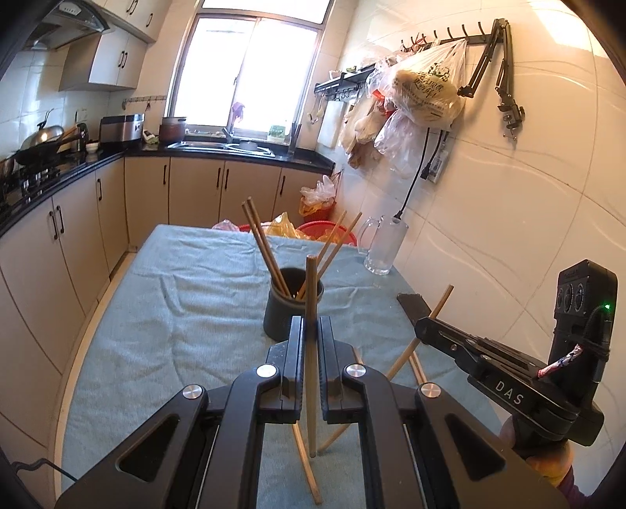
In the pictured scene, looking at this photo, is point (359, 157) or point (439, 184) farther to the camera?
point (359, 157)

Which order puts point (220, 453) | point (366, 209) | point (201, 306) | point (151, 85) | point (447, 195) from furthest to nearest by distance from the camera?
point (151, 85), point (366, 209), point (447, 195), point (201, 306), point (220, 453)

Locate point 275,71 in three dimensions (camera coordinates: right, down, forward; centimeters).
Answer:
(-30.4, -159.5, 155.6)

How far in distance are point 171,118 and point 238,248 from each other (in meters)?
1.509

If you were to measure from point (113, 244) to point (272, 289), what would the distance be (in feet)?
4.932

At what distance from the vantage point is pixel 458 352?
0.446ft

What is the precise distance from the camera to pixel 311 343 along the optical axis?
0.378ft

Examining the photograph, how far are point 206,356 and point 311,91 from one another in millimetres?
2036

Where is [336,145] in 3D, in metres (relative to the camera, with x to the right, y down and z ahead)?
(0.170, -0.786, 1.499)

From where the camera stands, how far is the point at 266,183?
1481 millimetres

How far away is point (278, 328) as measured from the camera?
0.361 meters

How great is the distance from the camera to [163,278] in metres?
0.411

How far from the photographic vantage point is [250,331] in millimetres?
380

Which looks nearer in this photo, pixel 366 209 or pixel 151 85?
pixel 366 209

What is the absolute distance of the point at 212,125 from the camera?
1.699 metres

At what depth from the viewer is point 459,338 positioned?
147 millimetres

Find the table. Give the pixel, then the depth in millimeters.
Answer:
(188, 274), 448 millimeters

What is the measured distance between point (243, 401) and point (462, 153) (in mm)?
787
